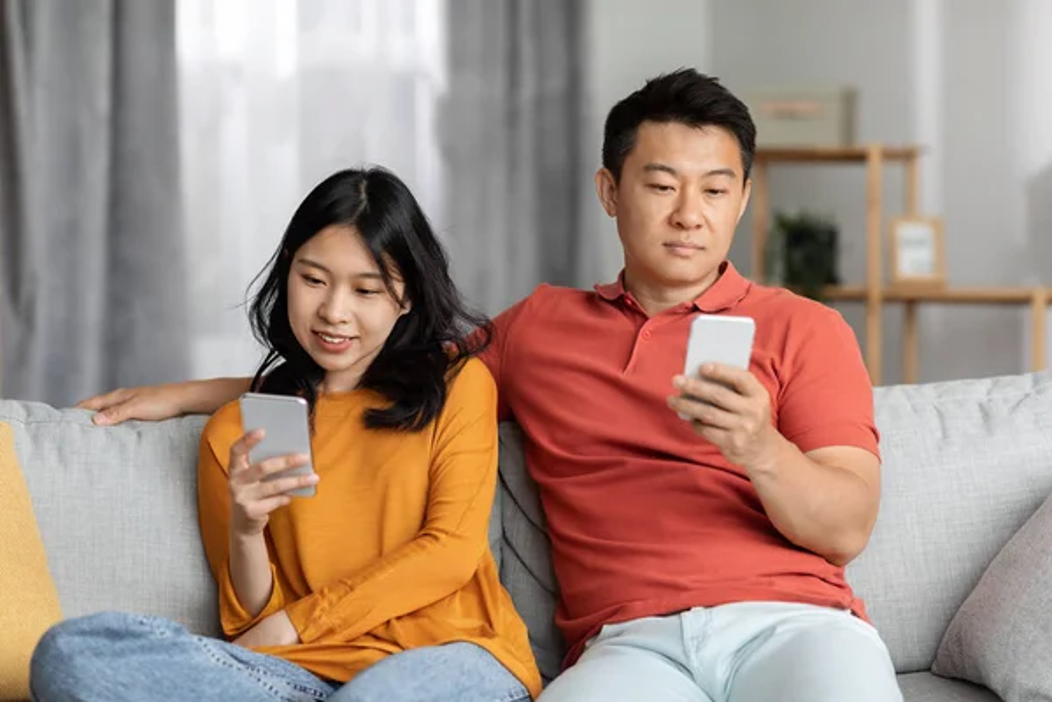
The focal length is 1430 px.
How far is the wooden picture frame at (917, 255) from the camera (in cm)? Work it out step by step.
Edges: (917, 217), (917, 284)
Real size ≈ 19.5 cm
Size in the image = 284 − 217 = 67 px
Depth = focal length × real size / size in the image = 1430 × 19.5 / 67 = 416.2 cm
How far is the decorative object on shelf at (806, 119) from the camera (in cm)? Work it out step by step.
Edges: (741, 97), (856, 97)
Real size ≈ 35.4 cm
Size in the image = 856 − 741 = 115 px
Depth = focal length × real size / size in the image = 1430 × 35.4 / 115 = 440.2 cm
